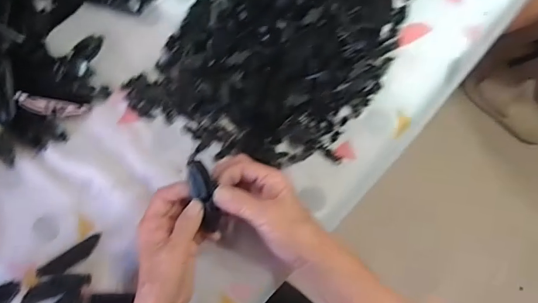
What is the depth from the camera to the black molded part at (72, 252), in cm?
45.3
